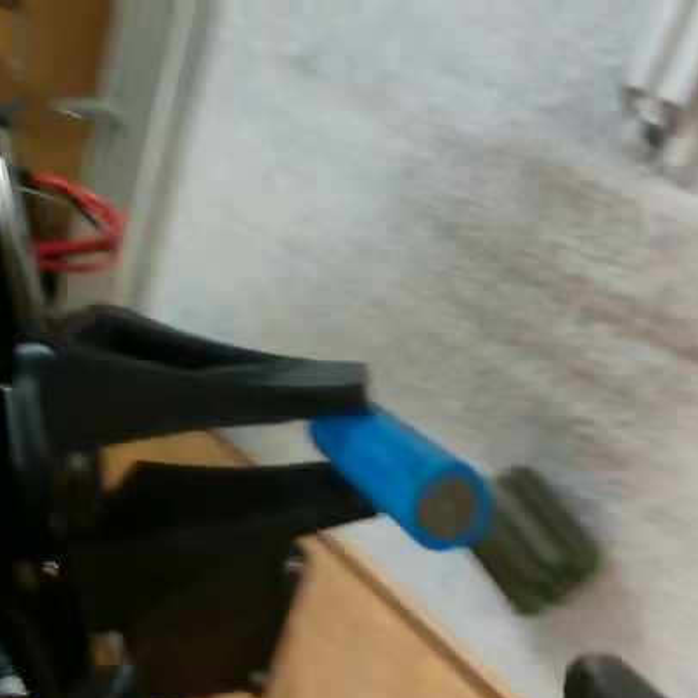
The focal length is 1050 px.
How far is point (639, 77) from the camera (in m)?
0.354
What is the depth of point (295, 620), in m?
0.536
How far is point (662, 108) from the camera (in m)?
0.350
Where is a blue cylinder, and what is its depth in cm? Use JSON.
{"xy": [433, 494], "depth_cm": 20.1}
